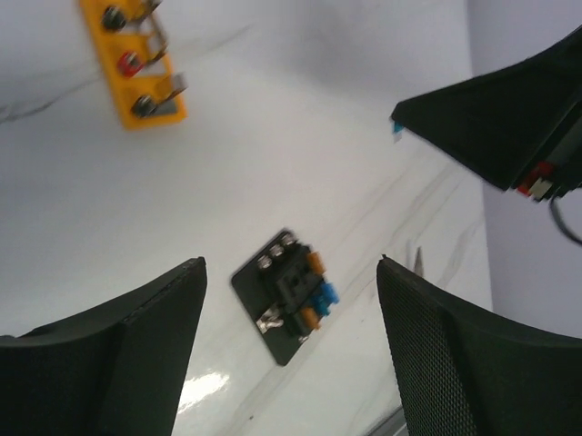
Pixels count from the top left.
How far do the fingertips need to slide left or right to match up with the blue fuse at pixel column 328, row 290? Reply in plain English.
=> In the left-right direction, the blue fuse at pixel column 328, row 290 is displaced from the claw by 3.6 centimeters to the right.
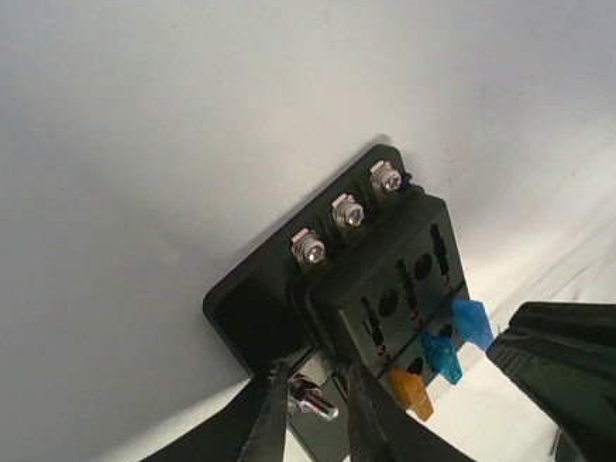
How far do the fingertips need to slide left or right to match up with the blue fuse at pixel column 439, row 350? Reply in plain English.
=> In the left-right direction, the blue fuse at pixel column 439, row 350 is displaced from the claw by 4.4 centimeters to the right.
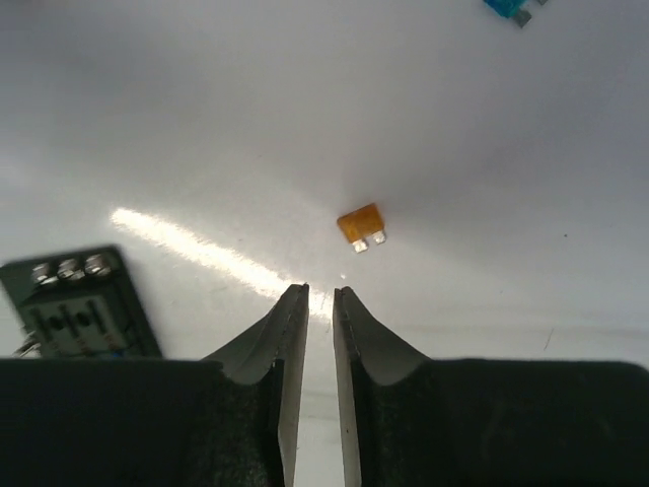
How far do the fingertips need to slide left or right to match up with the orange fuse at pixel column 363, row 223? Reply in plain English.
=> In the left-right direction, the orange fuse at pixel column 363, row 223 is displaced from the claw by 2.1 centimeters to the right.
